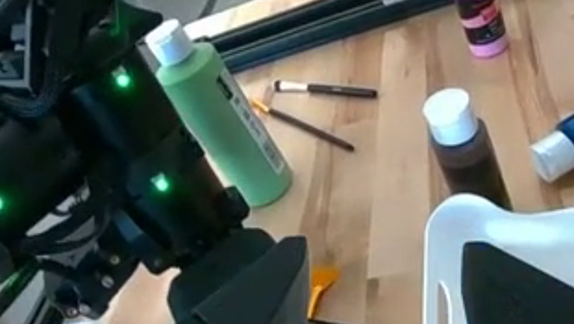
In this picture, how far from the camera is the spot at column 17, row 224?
0.271 m.
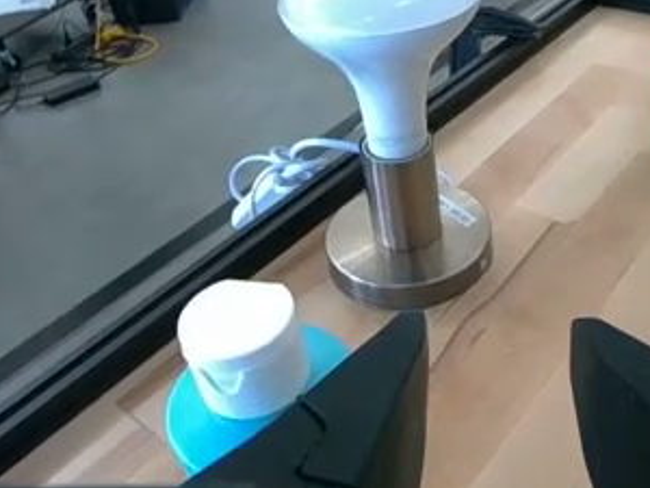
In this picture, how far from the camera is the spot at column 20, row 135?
2.463 m.
